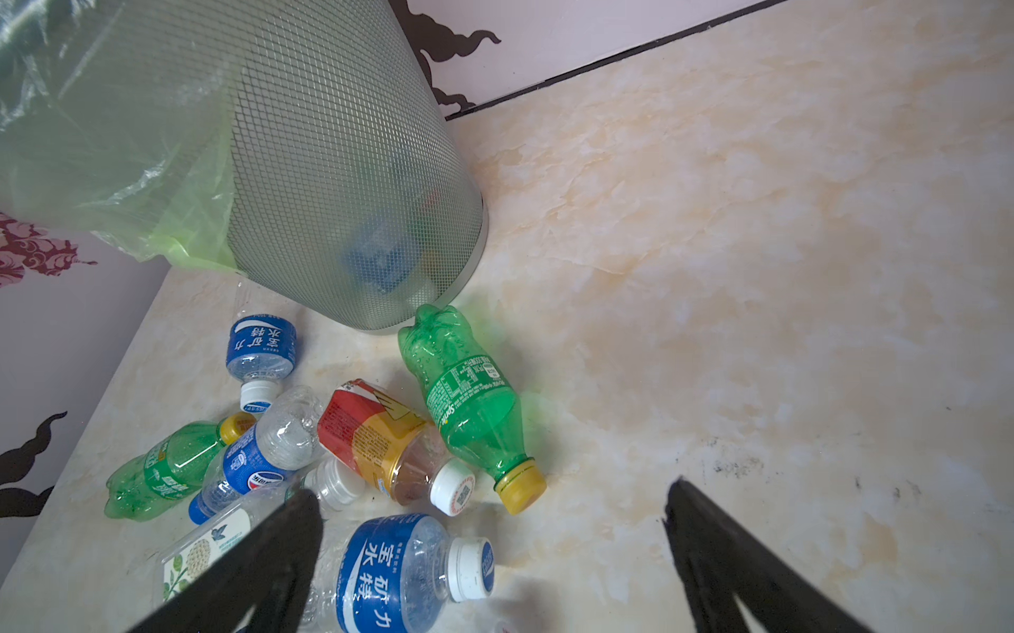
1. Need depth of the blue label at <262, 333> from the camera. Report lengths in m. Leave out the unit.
0.376
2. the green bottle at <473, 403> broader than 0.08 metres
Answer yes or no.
no
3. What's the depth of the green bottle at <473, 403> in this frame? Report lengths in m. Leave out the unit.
0.240
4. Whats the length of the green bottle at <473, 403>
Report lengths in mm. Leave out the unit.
163
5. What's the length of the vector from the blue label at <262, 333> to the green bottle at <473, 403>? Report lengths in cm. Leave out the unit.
27.0
